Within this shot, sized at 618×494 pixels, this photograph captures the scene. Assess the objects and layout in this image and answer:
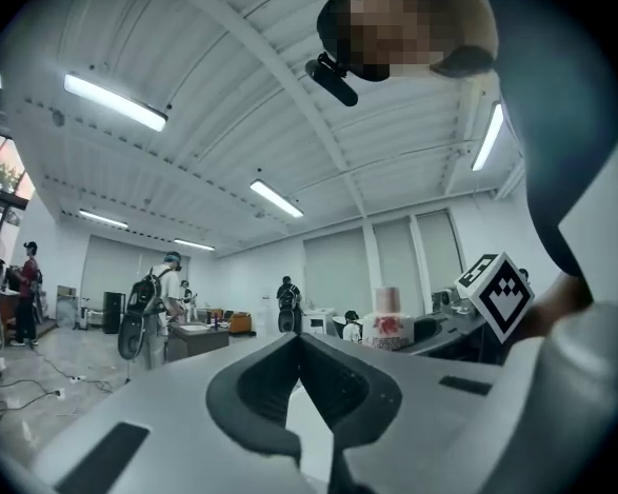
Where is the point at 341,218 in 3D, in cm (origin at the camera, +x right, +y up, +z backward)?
(74.9, 65.5, -361.7)

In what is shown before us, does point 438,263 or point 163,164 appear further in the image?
point 438,263

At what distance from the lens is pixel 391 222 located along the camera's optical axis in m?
3.375

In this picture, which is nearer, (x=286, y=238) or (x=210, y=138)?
(x=210, y=138)

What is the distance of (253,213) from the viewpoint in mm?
3070

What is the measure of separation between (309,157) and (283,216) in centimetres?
177.1

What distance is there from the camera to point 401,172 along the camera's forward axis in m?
2.363

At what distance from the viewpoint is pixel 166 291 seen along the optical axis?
4.265 feet

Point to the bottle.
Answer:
(387, 327)

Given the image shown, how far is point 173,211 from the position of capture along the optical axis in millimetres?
2801

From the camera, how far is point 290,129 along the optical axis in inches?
63.66

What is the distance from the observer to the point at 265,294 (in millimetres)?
4288

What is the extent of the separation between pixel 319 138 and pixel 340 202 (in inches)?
63.03

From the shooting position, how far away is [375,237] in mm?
3441

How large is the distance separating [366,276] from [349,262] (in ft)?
1.677

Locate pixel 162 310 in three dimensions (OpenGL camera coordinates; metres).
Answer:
(-1.442, -0.613, -1.142)

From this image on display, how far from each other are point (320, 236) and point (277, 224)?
1.135 metres

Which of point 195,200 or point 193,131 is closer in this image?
point 193,131
